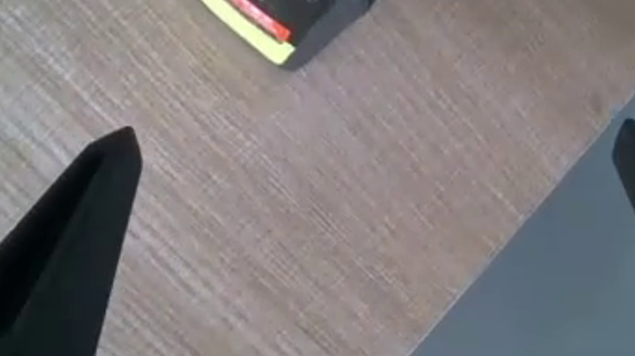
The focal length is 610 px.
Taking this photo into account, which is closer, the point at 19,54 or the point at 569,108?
the point at 19,54

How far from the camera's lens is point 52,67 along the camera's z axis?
0.685 ft

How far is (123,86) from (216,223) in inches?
2.29

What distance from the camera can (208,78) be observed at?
0.723ft

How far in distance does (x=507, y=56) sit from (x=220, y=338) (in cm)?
15.8

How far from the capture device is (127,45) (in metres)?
0.214

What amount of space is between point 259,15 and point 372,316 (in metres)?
0.120

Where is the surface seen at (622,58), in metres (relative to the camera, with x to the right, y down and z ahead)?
(0.131, -0.051, 0.258)

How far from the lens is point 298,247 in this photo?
0.228m

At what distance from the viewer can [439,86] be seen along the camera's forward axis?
0.239 meters

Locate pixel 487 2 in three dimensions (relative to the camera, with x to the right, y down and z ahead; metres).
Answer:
(0.069, -0.071, 0.244)

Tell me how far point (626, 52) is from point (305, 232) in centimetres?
15.9

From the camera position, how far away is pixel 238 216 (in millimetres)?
223

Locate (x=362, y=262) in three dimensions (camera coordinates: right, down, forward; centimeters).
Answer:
(1.8, 3.2, 23.3)

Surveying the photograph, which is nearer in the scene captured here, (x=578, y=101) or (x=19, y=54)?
(x=19, y=54)

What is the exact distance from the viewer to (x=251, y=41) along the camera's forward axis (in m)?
0.213

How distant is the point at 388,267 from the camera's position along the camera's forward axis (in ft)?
0.773

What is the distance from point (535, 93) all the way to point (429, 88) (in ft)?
0.153

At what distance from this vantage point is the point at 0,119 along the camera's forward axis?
0.673 feet

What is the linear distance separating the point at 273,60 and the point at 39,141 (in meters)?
0.084
